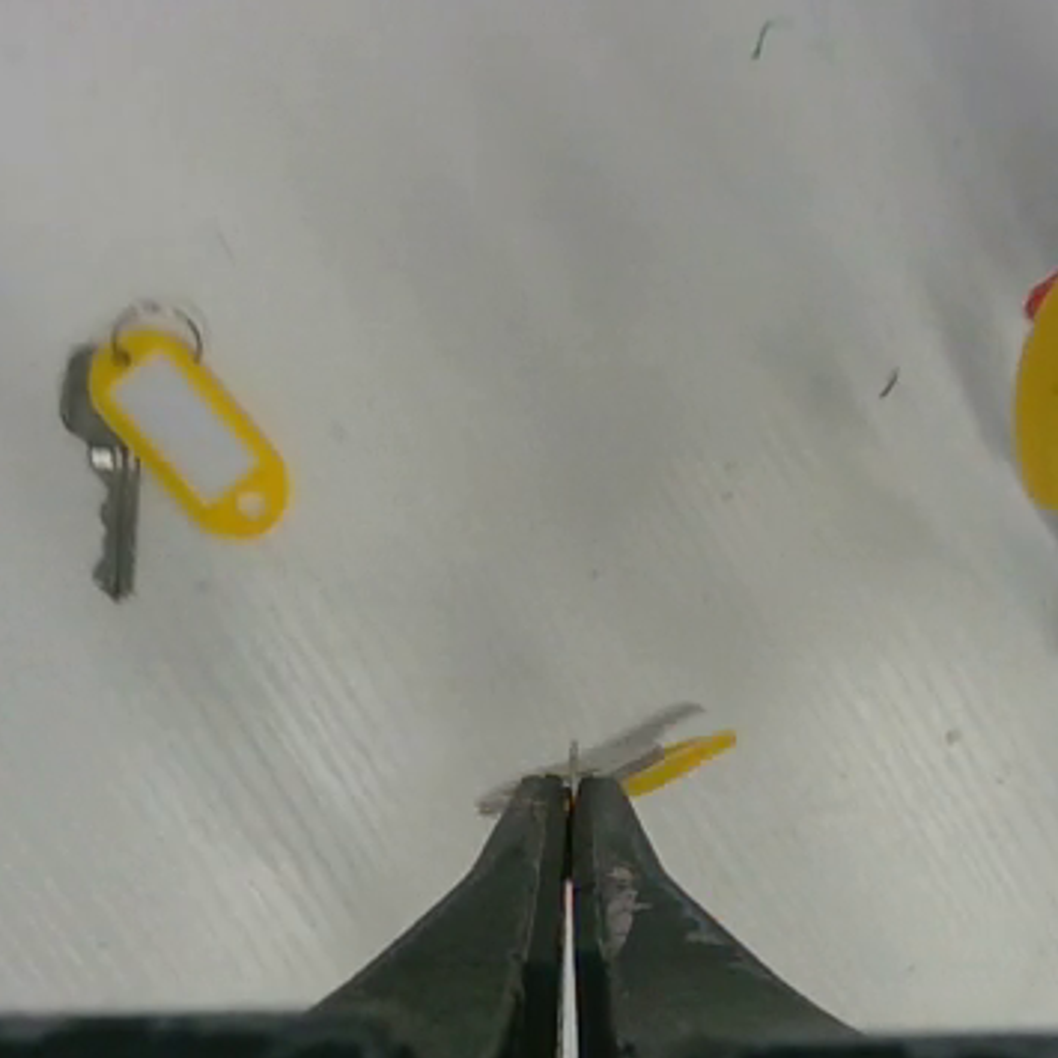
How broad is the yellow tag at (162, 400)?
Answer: 2.3 cm.
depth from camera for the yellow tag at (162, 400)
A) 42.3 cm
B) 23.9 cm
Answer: B) 23.9 cm
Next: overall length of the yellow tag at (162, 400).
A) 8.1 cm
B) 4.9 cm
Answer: B) 4.9 cm
